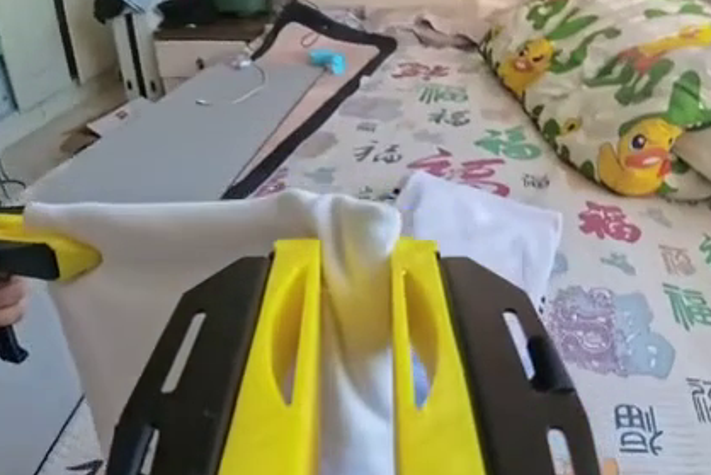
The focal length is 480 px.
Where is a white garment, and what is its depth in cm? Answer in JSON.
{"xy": [521, 242], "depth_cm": 74.7}
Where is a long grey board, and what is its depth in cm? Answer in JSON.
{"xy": [181, 147], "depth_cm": 111.9}
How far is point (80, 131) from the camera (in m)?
2.067
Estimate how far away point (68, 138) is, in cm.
204.5
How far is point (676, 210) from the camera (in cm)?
91.6
